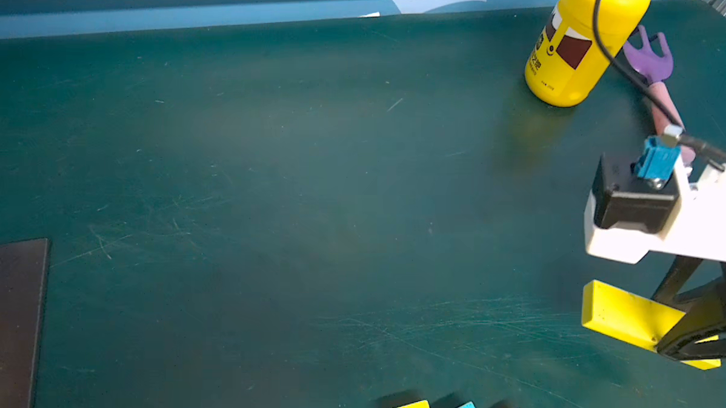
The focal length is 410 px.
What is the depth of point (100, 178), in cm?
30.3
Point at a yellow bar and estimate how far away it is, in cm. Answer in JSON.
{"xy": [620, 315], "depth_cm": 25.6}
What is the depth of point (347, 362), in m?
0.269
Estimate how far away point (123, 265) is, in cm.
27.5
